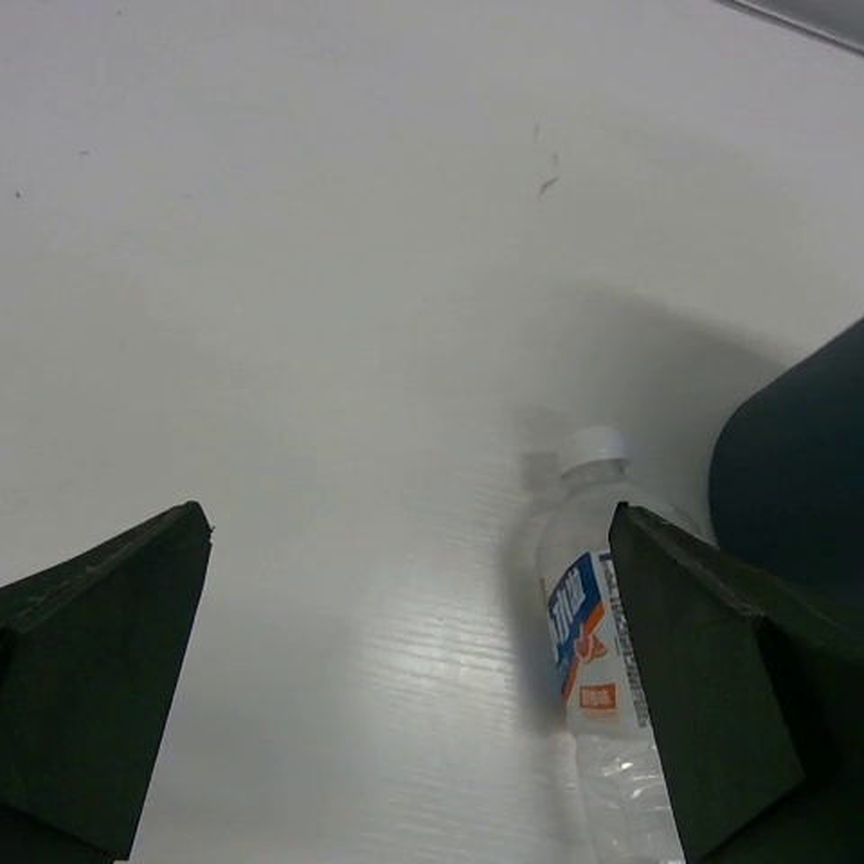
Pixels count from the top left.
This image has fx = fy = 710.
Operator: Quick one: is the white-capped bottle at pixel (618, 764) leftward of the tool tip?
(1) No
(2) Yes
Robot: (1)
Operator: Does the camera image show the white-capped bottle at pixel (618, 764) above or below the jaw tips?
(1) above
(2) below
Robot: (2)
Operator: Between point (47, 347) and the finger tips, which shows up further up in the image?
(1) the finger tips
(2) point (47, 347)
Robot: (2)
